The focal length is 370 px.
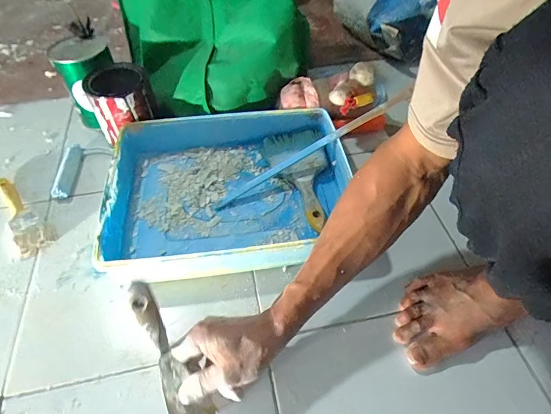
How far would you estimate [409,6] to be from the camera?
2.575ft

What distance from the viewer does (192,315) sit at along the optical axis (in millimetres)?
485

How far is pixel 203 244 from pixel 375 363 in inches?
11.14

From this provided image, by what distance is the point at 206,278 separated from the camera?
0.511 m

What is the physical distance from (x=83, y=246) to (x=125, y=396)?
0.776 feet

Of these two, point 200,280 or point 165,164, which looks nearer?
point 200,280

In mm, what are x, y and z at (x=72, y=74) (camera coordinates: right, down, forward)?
(-347, -227, 642)

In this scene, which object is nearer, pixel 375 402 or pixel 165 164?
pixel 375 402

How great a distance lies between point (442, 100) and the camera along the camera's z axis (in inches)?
11.49

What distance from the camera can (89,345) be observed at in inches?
18.30

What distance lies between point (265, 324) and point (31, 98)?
2.454 feet

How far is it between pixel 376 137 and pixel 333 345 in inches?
16.53

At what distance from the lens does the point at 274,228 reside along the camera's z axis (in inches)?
22.24

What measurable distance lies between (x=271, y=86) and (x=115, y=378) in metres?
0.508

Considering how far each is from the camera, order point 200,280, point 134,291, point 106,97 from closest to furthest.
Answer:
point 134,291
point 200,280
point 106,97

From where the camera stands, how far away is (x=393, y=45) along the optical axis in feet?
2.561

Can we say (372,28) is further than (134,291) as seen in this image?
Yes

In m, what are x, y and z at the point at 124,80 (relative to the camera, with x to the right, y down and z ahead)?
(-0.258, -0.216, 0.641)

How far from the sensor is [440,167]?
15.34 inches

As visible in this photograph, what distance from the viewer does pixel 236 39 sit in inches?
26.14

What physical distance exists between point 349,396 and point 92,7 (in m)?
1.379

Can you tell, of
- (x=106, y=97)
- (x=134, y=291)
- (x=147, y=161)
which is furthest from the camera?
(x=147, y=161)

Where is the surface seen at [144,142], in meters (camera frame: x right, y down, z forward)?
(-0.219, -0.108, 0.626)
